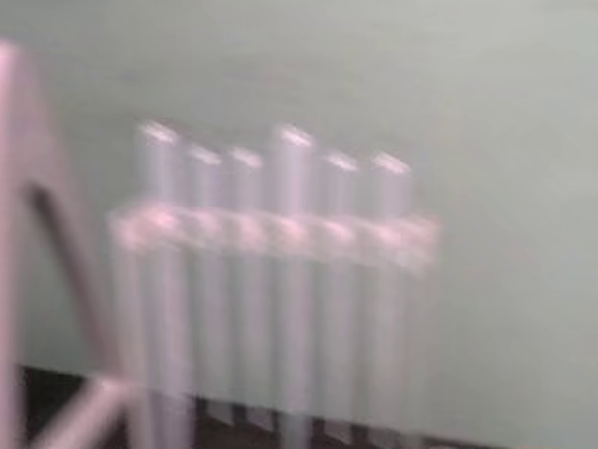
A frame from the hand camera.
How far off is point x=595, y=380 from whoever took this picture? 812 millimetres
How far off is point x=47, y=157 from whoever took this picture? 425 millimetres
How far off is point x=105, y=382 from whoever took this picture? 539 millimetres
